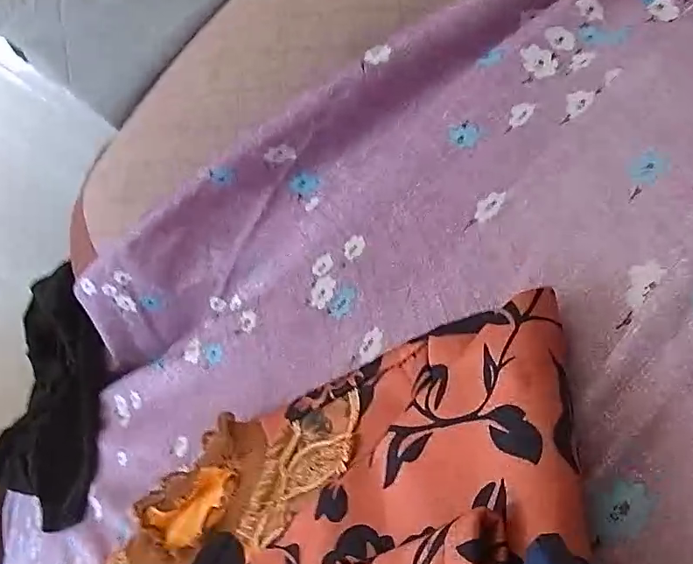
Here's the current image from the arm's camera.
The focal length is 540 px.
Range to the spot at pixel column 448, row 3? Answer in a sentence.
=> I'd say 36.8 cm.
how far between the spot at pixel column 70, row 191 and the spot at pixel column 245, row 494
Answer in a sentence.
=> That's roughly 169.0 cm.
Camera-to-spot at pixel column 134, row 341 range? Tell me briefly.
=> Close to 58.3 cm.
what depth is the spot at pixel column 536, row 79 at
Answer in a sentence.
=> The depth is 33.8 cm.
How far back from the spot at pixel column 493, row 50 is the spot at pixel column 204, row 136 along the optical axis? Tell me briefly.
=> by 11.1 cm
